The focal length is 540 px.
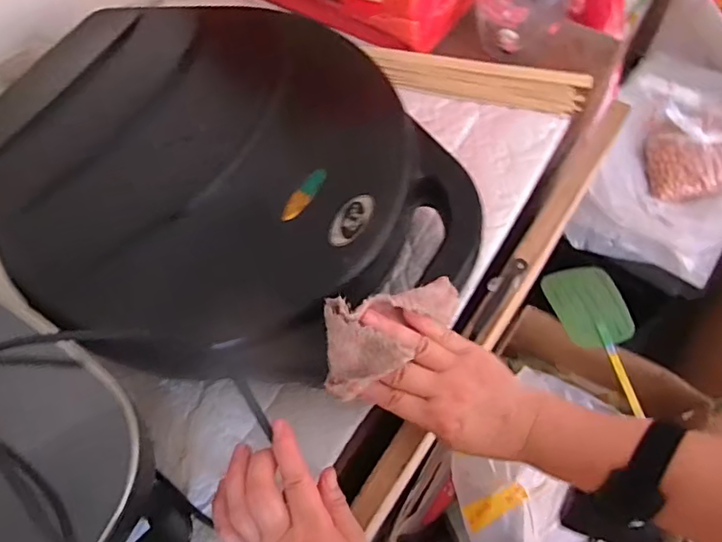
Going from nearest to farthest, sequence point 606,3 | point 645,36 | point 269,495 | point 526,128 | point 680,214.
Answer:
1. point 269,495
2. point 526,128
3. point 606,3
4. point 680,214
5. point 645,36

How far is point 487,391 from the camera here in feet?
1.274

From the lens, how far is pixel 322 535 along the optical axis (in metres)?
0.349

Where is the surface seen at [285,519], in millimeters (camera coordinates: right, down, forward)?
(-50, 166, 347)

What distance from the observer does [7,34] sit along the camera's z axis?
0.674 meters

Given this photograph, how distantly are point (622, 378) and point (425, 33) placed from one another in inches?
23.27

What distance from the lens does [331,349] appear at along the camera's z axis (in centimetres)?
37.7

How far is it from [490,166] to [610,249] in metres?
0.530

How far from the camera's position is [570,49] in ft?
2.146

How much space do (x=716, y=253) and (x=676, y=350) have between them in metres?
0.324

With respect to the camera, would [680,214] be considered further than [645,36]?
No

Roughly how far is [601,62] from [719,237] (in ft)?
1.602

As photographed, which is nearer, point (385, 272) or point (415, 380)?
point (415, 380)

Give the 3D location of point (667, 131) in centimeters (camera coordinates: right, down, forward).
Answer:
(56.8, -25.4, 101.7)

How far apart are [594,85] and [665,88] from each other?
0.612 metres

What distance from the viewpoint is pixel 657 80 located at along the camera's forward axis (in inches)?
43.70

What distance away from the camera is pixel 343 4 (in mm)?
641

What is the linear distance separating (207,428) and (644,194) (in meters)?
0.883

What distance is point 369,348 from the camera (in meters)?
0.375

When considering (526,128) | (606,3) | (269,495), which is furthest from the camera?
(606,3)

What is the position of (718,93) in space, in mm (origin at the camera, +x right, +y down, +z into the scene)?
(675, -331, 1043)

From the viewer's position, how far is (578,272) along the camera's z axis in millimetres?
923
